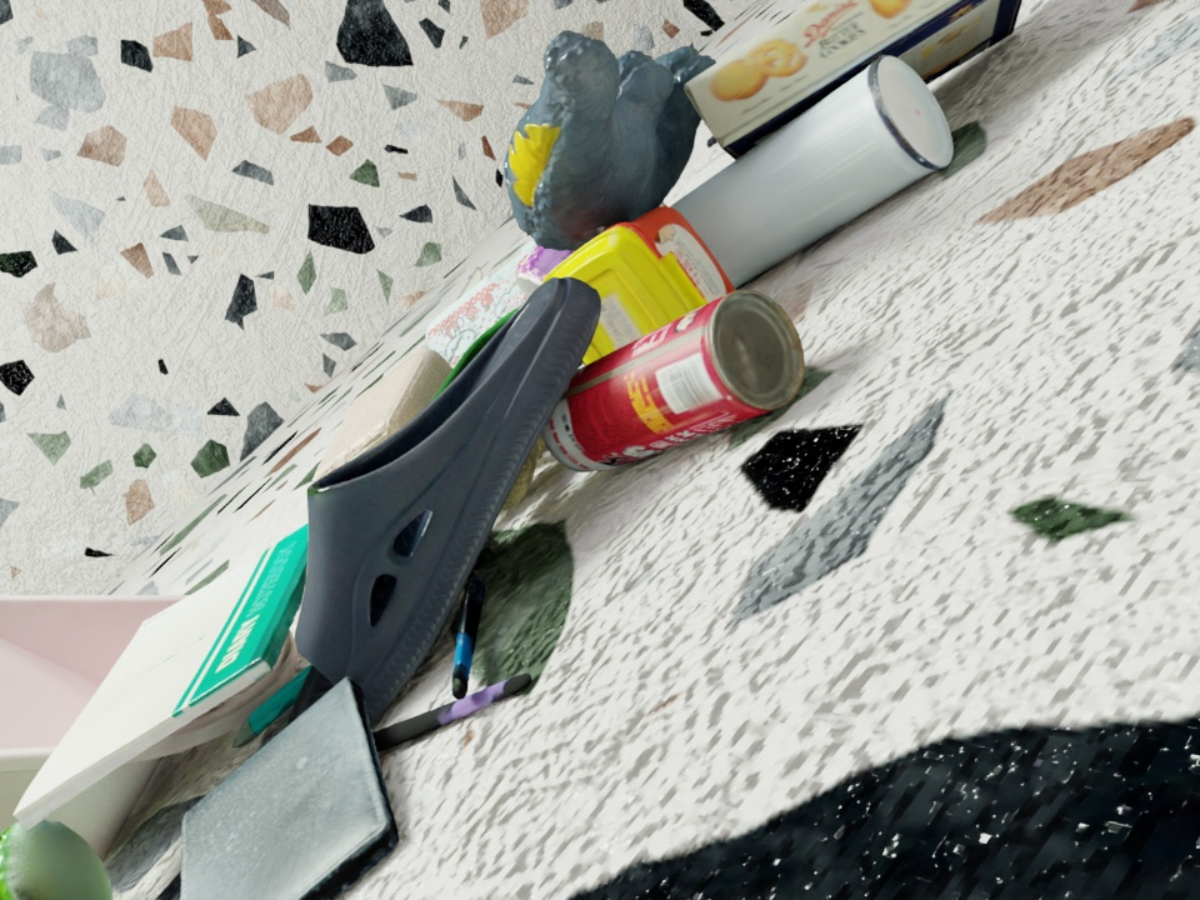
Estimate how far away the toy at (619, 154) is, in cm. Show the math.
Opposite edges: (631, 50), (568, 250)
Actual span ≈ 12.8 cm
Span in pixels = √((631 - 568)² + (250 - 50)²) = 210 px
Focal length ≈ 1150 px
Depth = focal length · actual span / span in pixels = 1150 · 12.8 / 210 = 70.1 cm
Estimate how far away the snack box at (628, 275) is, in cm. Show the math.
Opposite edges: (583, 361), (733, 286)
Actual span ≈ 9.3 cm
Span in pixels = √((733 - 583)² + (361 - 286)²) = 168 px
Depth = focal length · actual span / span in pixels = 1150 · 9.3 / 168 = 63.7 cm
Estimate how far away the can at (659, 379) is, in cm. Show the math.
Opposite edges: (546, 446), (796, 331)
Actual span ≈ 12.8 cm
Span in pixels = √((796 - 546)² + (446 - 331)²) = 275 px
Depth = focal length · actual span / span in pixels = 1150 · 12.8 / 275 = 53.5 cm
